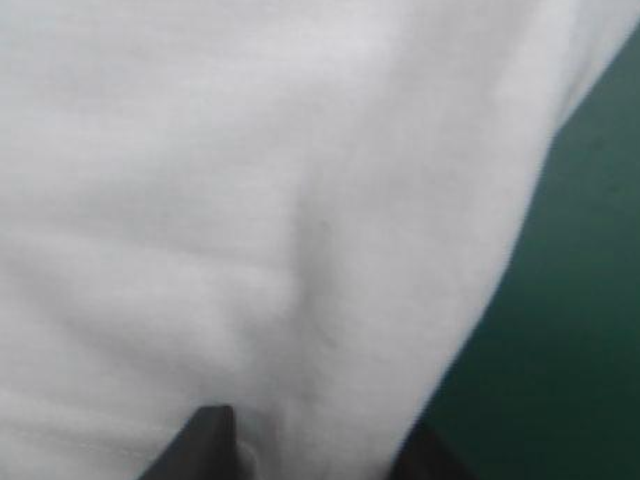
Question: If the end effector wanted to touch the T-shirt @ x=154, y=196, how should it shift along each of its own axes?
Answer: Left: 24 mm / up: 46 mm / forward: 3 mm.

